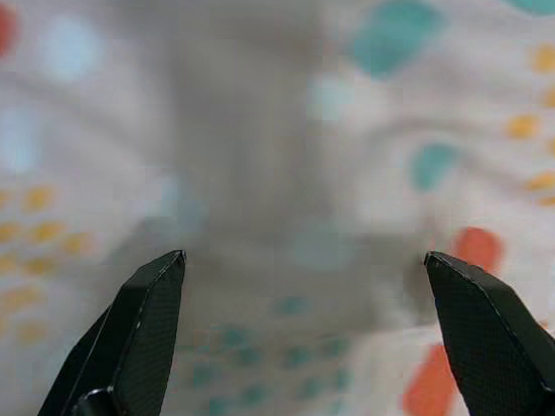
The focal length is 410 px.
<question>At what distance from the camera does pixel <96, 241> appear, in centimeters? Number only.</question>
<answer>10.7</answer>
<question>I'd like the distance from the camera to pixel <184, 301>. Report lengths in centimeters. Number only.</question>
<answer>10.9</answer>
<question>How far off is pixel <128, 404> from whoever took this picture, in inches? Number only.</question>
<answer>2.8</answer>
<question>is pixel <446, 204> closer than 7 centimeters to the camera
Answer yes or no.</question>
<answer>no</answer>
